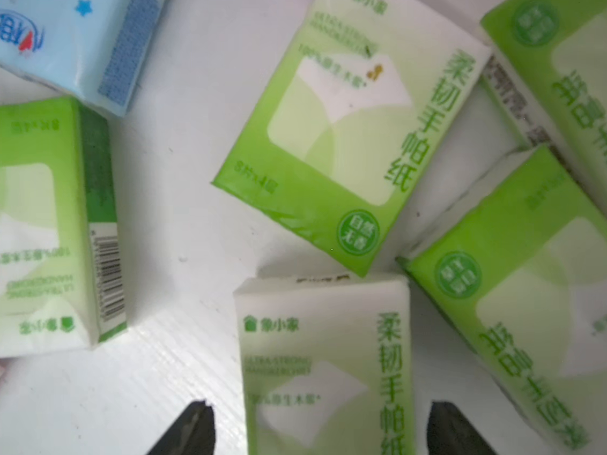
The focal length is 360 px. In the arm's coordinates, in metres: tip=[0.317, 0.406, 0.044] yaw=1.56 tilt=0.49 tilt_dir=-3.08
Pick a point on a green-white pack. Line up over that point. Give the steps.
Green-white pack: at (328, 342)
Where the gripper would land: (314, 422)
Offset right in the picture: about 0.004 m
Offset up in the picture: about 0.020 m
Picture right, in the arm's axes = (cos(yaw), sin(yaw)) = (cos(1.56), sin(1.56)) = (0.011, 1.000)
Picture up, in the arm's axes = (-sin(yaw), cos(yaw)) = (-1.000, 0.011)
Move = offset right * picture right + offset up * picture up = 0.004 * (0.011, 1.000) + 0.020 * (-1.000, 0.011) = (-0.020, 0.004) m
Goal = tip + move = (0.317, 0.406) + (-0.020, 0.004) = (0.297, 0.410) m
Length of the move = sqrt((-0.020)^2 + 0.004^2) = 0.02040 m
Lined up already (within 0.02 m)? 0.02040 >= 0.02, so no
